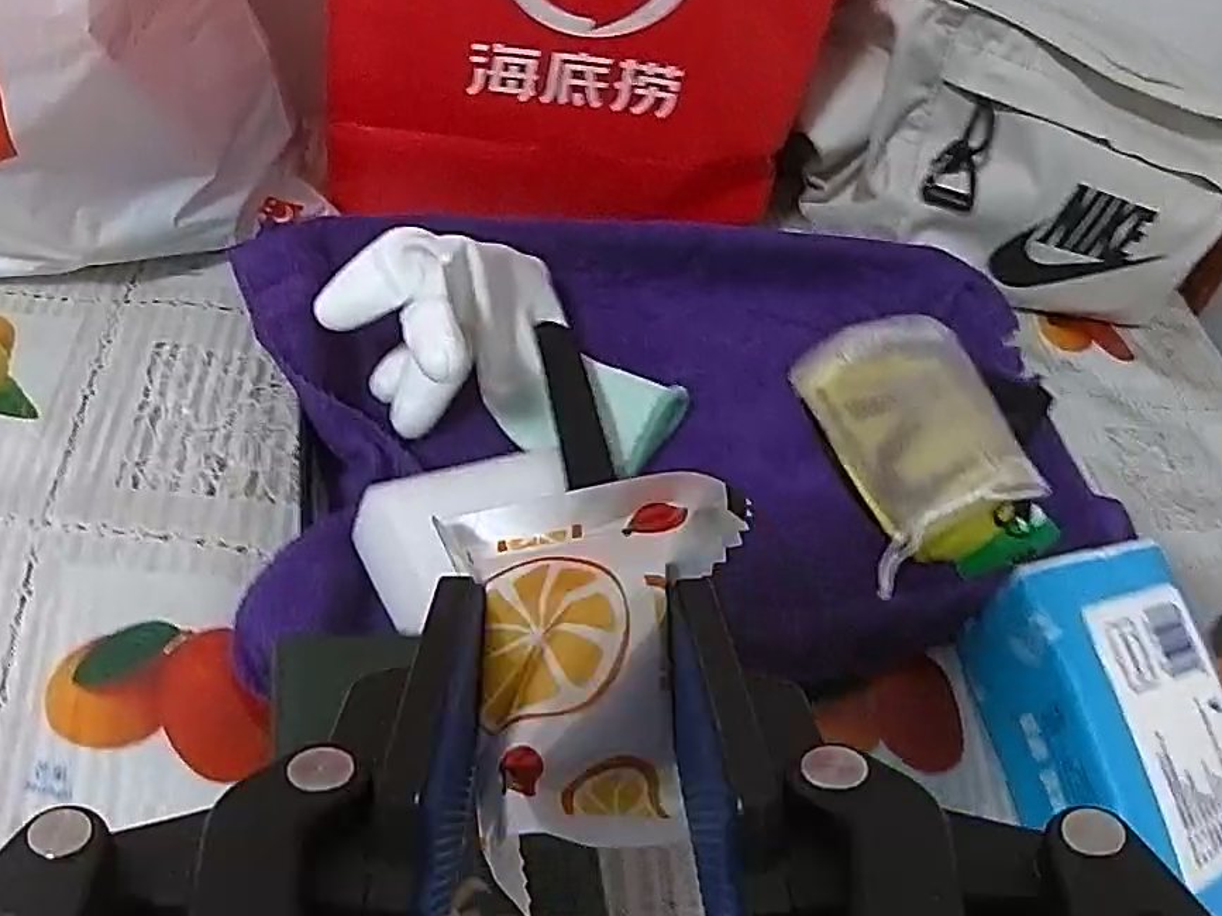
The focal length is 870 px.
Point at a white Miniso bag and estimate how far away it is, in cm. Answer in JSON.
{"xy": [19, 51], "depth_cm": 24.4}
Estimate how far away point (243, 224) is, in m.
0.378
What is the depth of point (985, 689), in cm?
29.1
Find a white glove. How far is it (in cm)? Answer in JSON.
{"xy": [433, 286], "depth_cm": 28.7}
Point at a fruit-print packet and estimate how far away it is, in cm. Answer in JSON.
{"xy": [574, 706], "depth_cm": 11.0}
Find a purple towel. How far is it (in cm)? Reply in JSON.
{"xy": [715, 312], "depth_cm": 41.9}
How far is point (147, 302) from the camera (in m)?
0.356
